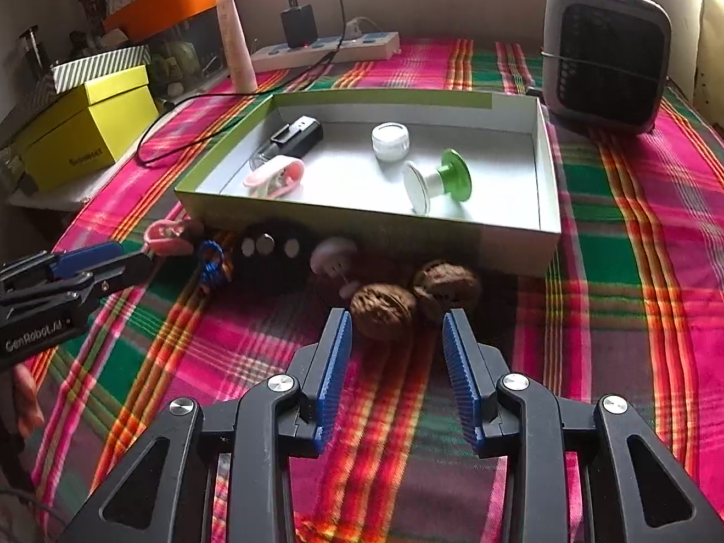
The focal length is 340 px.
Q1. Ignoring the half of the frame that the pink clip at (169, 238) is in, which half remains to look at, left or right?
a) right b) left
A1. a

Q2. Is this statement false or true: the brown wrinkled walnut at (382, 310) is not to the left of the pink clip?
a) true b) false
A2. a

